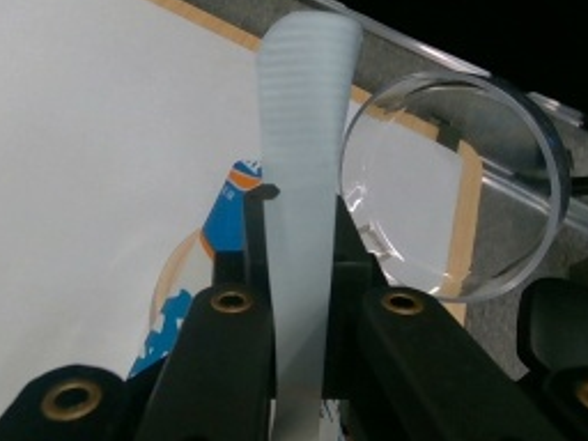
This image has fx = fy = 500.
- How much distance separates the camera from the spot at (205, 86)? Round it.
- Estimated at 0.36 meters.
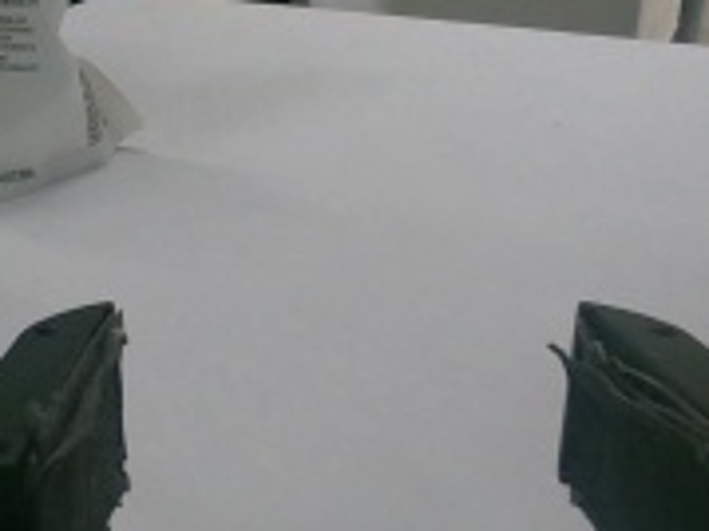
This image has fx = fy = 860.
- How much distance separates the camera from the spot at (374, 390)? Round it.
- Estimated at 0.23 meters.
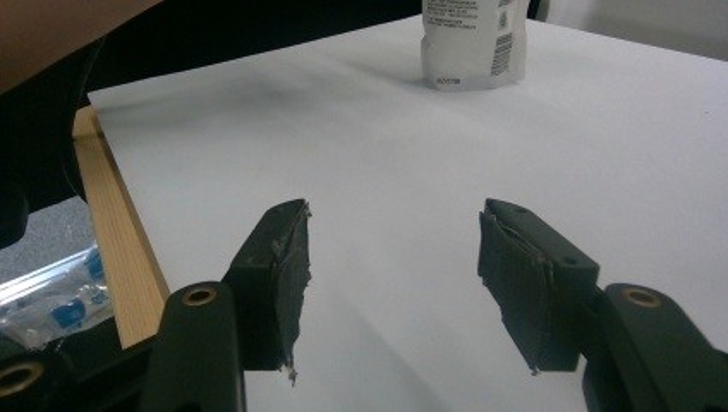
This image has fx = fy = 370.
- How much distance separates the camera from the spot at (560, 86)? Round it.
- Estimated at 0.32 meters.
